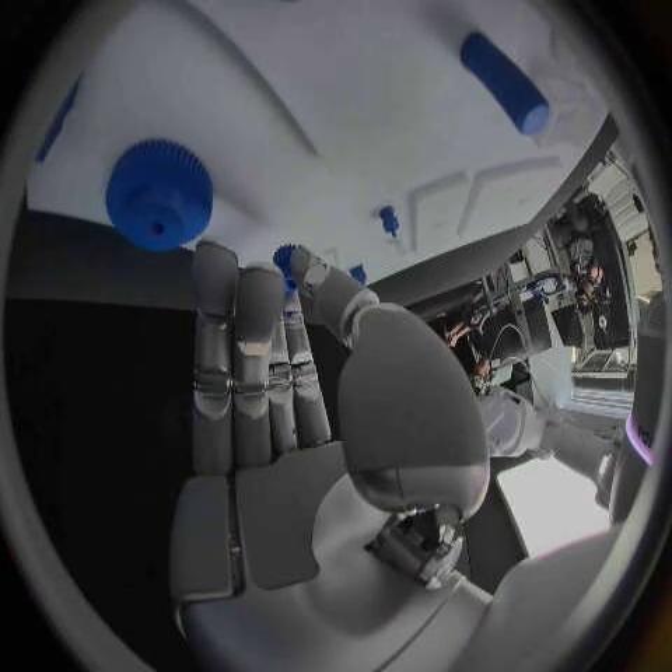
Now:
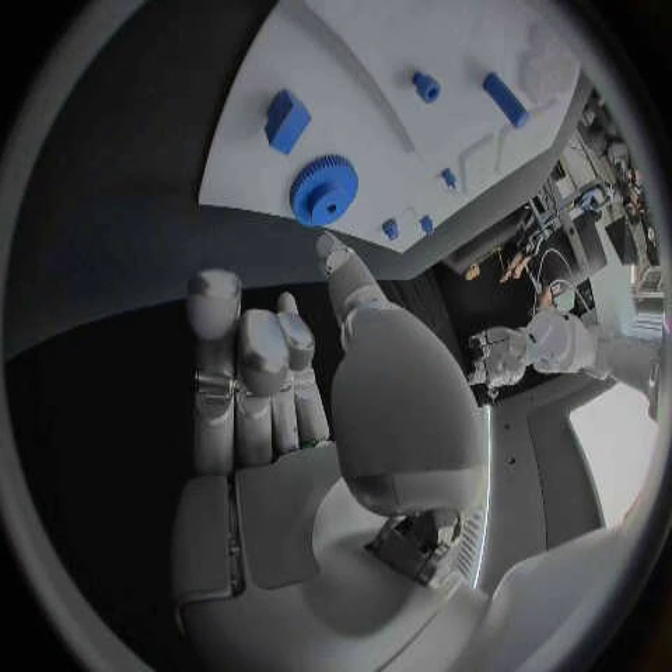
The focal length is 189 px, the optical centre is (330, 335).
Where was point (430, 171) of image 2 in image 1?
[362, 203]
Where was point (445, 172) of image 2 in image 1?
[385, 212]
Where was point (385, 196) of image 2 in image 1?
[286, 224]
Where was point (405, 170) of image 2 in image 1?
[315, 188]
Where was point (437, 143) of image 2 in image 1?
[373, 156]
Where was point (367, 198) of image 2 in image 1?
[254, 220]
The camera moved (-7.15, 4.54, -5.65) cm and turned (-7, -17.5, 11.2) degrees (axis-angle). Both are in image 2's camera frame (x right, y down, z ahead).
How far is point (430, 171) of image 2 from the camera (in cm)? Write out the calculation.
Match in image 1: (362, 203)
Lens distortion: too large to triangulate
Depth ~ 17.0 cm
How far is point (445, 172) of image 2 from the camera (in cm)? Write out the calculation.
Match in image 1: (385, 212)
Lens distortion: too large to triangulate
Depth ~ 17.2 cm
